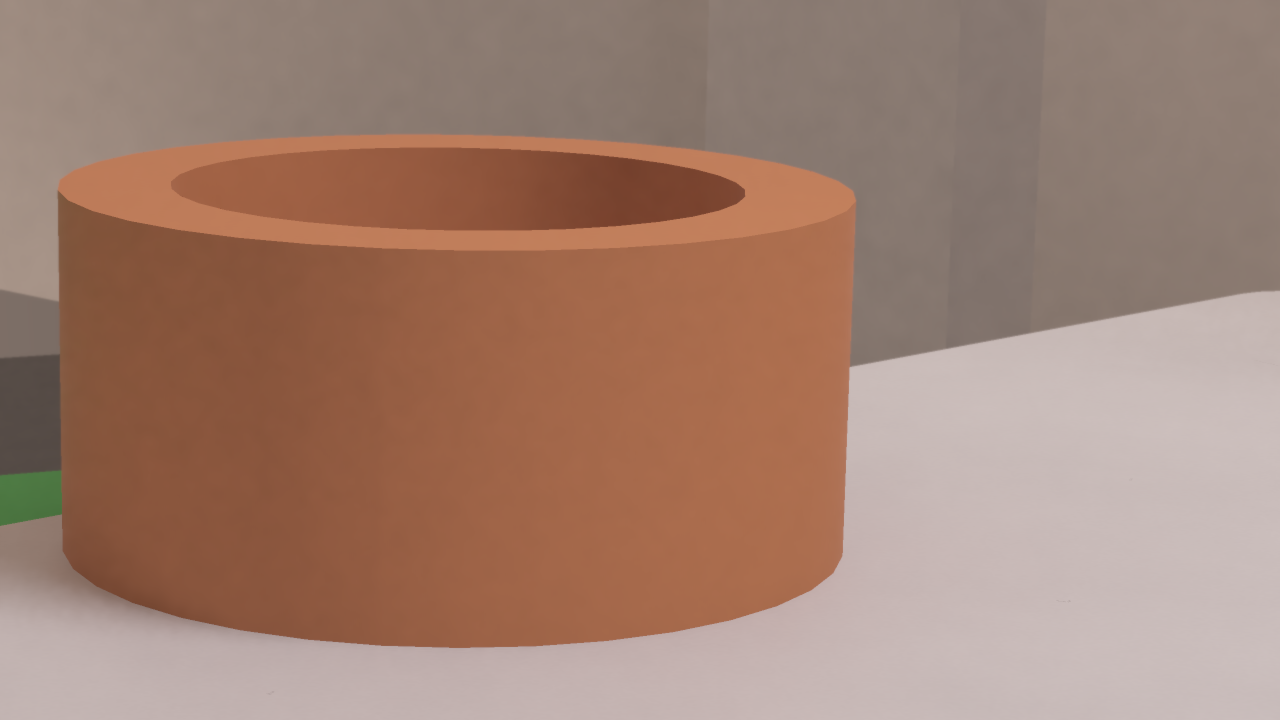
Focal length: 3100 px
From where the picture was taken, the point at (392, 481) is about 0.37 m away.
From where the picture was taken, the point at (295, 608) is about 0.37 m away.
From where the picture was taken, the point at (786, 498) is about 0.39 m away.
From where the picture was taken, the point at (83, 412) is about 0.39 m away.
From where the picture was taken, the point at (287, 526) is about 0.37 m away.
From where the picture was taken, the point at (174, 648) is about 0.37 m away.
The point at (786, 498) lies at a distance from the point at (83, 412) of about 0.09 m.
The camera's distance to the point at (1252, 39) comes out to 3.82 m.
